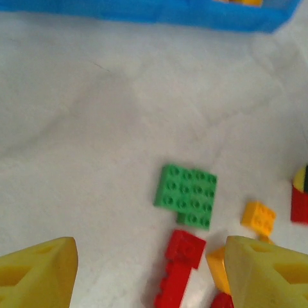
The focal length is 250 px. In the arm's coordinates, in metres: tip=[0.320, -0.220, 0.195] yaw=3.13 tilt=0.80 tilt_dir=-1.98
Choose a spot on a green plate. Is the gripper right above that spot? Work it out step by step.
Green plate: at (185, 194)
Going straight down, the gripper lands at: (84, 234)
Gap right in the image ≈ 0.103 m
Gap up in the image ≈ 0.040 m
Image right, in the arm's axes = (cos(yaw), sin(yaw)) = (cos(3.13), sin(3.13)) = (-1.000, 0.012)
Image up, in the arm's axes = (-sin(yaw), cos(yaw)) = (-0.012, -1.000)
Move = gap right · image right + gap up · image up = 0.103 · (-1.000, 0.012) + 0.040 · (-0.012, -1.000) = (-0.103, -0.039) m
New position = tip + move = (0.320, -0.220) + (-0.103, -0.039) = (0.217, -0.259) m
Length of the move = √((-0.103)² + (-0.039)²) = 0.110 m
Lined up (within 0.02 m)? 0.110 ≥ 0.02, so no
